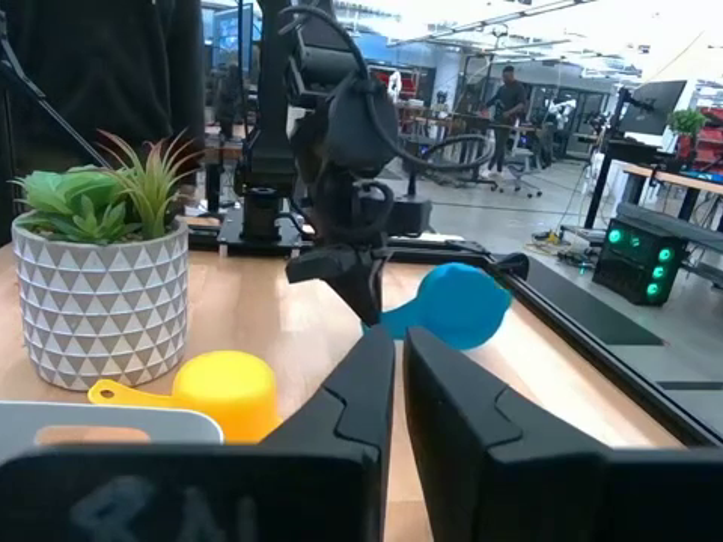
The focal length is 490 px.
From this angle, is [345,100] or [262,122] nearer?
[345,100]

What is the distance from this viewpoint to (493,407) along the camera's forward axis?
0.07 meters

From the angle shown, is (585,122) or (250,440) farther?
(585,122)

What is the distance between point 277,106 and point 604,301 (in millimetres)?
3170

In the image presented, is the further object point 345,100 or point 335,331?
point 335,331

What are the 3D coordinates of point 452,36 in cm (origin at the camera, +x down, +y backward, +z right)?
(-227.0, -468.5, 88.0)

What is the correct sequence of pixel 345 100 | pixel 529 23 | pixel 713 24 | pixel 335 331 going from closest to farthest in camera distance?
pixel 345 100
pixel 335 331
pixel 713 24
pixel 529 23

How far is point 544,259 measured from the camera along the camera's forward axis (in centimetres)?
390.2

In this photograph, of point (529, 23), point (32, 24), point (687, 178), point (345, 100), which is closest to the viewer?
point (345, 100)

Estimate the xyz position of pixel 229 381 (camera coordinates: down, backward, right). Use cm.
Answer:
(8.0, -34.6, -9.5)

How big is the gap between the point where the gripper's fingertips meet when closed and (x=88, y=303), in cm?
32.8

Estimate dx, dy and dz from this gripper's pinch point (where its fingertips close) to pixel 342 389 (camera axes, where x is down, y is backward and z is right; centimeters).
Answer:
(0.0, 3.4, -1.2)

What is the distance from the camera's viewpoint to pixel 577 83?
460.3cm

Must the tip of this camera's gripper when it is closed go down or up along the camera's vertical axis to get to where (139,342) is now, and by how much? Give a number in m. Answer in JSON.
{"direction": "down", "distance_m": 0.039}

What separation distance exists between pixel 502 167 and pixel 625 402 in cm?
475.4

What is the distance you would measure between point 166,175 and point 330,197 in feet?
0.46

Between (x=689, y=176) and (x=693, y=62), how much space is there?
1.05m

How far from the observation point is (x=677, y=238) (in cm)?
325.9

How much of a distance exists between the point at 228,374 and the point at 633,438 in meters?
0.34

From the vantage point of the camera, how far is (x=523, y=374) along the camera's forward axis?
496 millimetres

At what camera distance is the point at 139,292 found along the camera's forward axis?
1.230 feet

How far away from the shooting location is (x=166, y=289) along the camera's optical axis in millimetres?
396

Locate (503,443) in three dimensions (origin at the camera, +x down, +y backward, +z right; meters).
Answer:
(0.022, -0.061, 0.018)

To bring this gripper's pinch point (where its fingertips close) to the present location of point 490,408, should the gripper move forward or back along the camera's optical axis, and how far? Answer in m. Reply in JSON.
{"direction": "back", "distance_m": 0.039}

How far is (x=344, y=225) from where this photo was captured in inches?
17.70

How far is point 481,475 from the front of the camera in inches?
2.42
